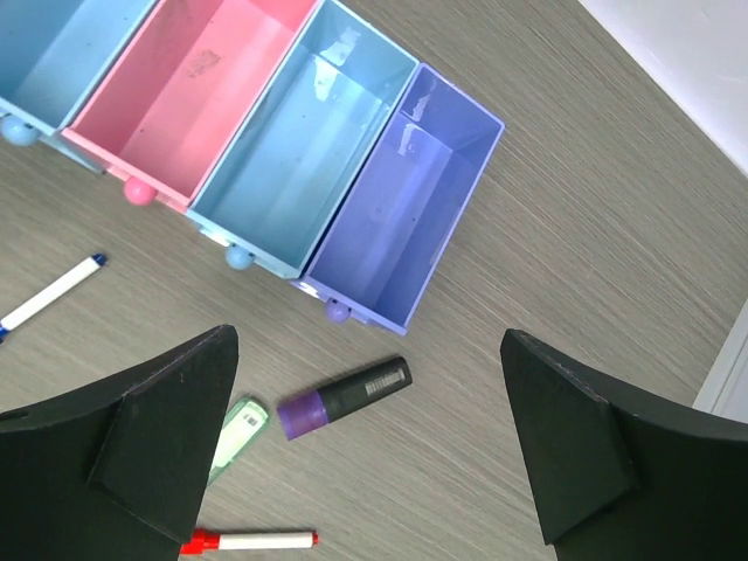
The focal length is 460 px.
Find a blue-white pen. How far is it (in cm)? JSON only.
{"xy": [91, 263], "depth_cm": 30.6}
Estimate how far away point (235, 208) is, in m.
0.336
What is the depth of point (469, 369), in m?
0.388
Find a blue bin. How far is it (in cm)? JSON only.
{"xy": [271, 198], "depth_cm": 34.4}
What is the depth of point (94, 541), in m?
0.077
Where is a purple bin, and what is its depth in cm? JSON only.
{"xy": [372, 265], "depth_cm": 36.5}
